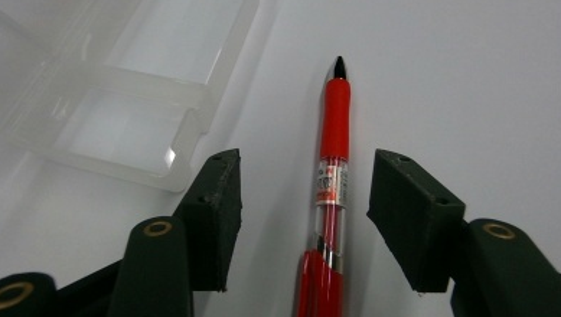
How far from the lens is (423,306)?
0.370 ft

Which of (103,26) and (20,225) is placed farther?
(103,26)

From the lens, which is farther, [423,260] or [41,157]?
[41,157]

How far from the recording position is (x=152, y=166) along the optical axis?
137 millimetres

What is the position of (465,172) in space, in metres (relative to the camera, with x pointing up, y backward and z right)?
(-0.006, -0.132, 0.078)

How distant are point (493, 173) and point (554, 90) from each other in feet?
0.19

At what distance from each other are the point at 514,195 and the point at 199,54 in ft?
0.52

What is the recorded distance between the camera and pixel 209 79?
0.15 metres

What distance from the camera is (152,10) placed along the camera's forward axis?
0.18 metres

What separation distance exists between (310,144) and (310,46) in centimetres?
5.7

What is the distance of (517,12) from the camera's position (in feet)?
0.55

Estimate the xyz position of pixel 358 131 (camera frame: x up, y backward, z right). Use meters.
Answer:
(0.012, -0.141, 0.035)

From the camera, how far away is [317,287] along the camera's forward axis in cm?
10.6

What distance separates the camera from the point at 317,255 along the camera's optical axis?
0.363 feet

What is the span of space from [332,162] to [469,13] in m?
0.12

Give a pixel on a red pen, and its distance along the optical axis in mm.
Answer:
(332, 167), 124 mm

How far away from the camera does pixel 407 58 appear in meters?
0.16

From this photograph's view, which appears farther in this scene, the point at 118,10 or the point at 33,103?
the point at 118,10
